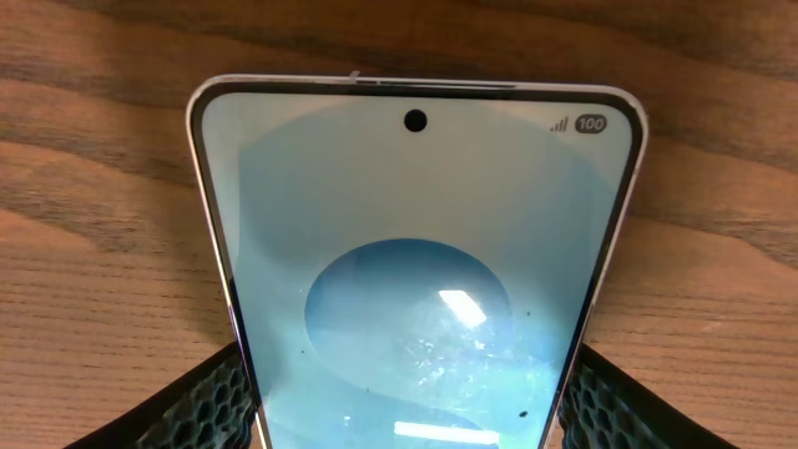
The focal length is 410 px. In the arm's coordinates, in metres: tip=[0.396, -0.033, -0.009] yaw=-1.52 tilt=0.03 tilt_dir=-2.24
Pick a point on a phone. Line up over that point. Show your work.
Phone: pixel (417, 198)
Going straight down, the gripper lands at: (397, 368)
Error right in the image ≈ 0.002 m
Error up in the image ≈ 0.047 m
Image right, in the arm's axes = (cos(yaw), sin(yaw)) = (cos(-1.52), sin(-1.52)) = (0.051, -0.999)
Image up, in the arm's axes = (-sin(yaw), cos(yaw)) = (0.999, 0.051)
Move = error right × image right + error up × image up = 0.002 × (0.051, -0.999) + 0.047 × (0.999, 0.051) = (0.047, 0.000) m
Target = tip + move = (0.396, -0.033) + (0.047, 0.000) = (0.443, -0.033) m
Length of the move = √(0.047² + 0.000²) = 0.047 m
Already lined up (within 0.02 m)? 0.047 ≥ 0.02, so no
